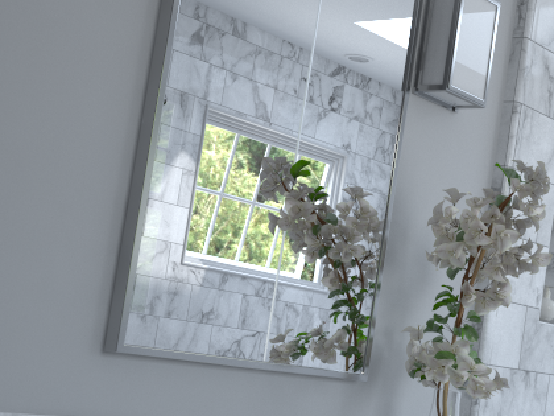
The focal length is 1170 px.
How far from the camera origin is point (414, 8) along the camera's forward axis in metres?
2.56

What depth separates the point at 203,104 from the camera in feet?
6.96

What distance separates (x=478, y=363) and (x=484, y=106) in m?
0.63

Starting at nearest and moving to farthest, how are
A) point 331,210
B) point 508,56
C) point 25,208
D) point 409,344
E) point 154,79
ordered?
1. point 25,208
2. point 154,79
3. point 331,210
4. point 409,344
5. point 508,56

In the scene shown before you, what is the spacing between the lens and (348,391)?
2489 mm

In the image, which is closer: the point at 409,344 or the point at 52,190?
the point at 52,190

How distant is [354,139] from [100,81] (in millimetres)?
638

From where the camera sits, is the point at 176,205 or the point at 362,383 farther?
the point at 362,383

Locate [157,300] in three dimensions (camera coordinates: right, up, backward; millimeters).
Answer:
(-208, -162, -2057)

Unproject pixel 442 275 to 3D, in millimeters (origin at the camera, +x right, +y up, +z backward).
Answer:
(389, -158, -2724)

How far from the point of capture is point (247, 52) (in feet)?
7.20

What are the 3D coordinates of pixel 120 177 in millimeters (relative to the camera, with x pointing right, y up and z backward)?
(-266, 51, -2023)

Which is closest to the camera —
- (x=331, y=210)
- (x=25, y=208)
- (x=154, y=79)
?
(x=25, y=208)

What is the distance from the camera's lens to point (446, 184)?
2721 mm

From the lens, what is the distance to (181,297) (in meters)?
2.10

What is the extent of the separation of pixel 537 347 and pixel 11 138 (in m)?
4.20

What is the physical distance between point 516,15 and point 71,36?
4.44 ft

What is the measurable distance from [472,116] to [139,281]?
1095 millimetres

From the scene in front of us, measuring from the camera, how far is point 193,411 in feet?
7.10

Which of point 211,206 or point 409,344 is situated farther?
point 409,344

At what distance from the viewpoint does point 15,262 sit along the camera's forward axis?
1.88 meters

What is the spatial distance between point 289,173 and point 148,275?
15.6 inches

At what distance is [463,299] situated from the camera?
8.01 feet
